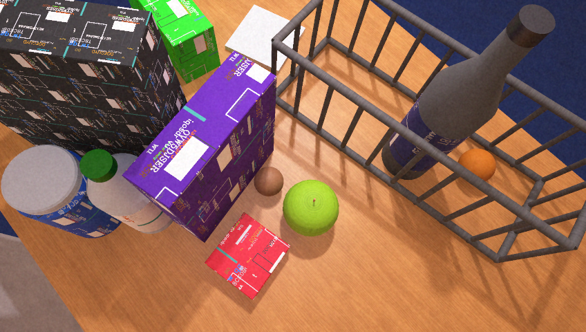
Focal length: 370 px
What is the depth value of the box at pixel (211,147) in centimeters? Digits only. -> 34.6
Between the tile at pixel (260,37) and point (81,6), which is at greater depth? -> tile at pixel (260,37)
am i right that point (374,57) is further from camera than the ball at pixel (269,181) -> yes
